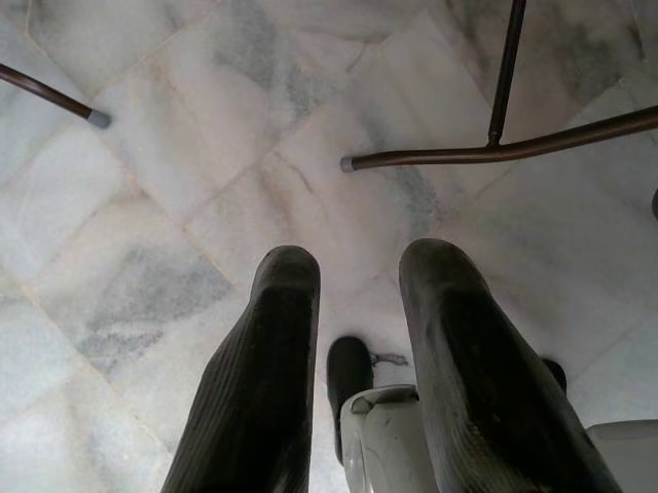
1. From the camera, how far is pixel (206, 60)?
71.4 centimeters
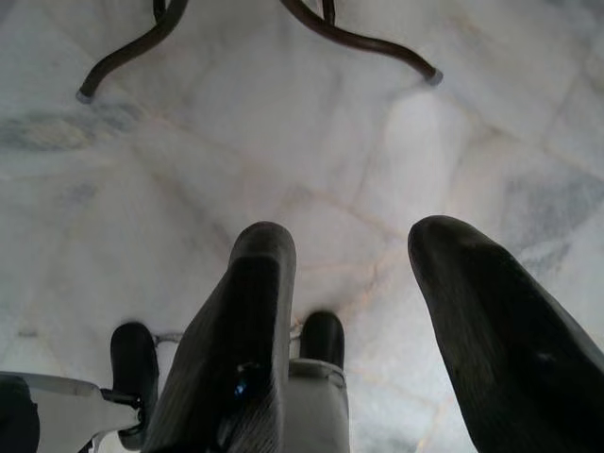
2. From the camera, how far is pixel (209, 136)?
68.5 centimeters
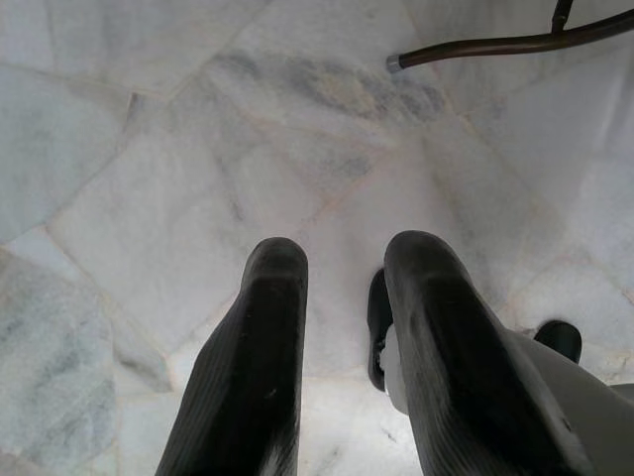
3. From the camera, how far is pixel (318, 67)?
65.9 centimeters
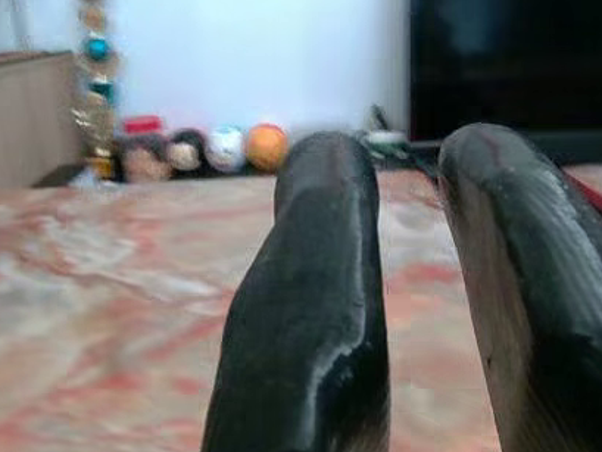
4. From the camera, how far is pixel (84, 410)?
43.6 centimeters
